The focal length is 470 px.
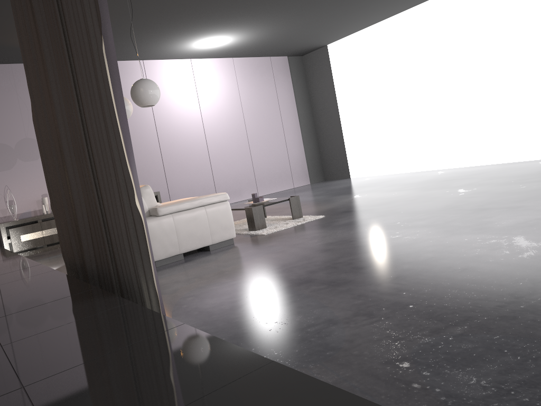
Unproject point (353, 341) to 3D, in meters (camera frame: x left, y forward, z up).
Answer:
(-0.34, 1.91, -0.66)

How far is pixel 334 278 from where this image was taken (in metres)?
2.87

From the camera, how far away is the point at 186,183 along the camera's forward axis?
9.08 meters

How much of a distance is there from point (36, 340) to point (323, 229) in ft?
10.7

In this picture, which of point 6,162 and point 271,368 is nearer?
point 271,368

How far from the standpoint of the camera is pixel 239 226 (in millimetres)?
5860

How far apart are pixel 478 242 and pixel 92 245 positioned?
250 cm

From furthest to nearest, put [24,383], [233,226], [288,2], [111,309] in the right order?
[288,2], [233,226], [111,309], [24,383]

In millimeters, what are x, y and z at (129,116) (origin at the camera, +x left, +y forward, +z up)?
(1694, 5610, 765)

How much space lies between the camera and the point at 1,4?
519 cm

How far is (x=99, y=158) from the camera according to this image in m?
2.52

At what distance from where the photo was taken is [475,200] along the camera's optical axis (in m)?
4.70

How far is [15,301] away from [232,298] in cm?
117

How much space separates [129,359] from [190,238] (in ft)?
10.2

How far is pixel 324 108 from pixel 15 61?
6.28 meters

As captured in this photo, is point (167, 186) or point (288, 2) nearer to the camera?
point (288, 2)

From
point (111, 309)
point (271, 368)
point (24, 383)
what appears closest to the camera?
point (271, 368)

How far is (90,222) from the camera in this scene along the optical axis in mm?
2901

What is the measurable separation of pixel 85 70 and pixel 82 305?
1173mm

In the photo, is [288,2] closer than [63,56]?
No

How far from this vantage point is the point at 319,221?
516 cm

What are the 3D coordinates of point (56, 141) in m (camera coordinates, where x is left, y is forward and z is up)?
(1.48, 3.23, 0.26)

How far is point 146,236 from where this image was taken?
2155mm
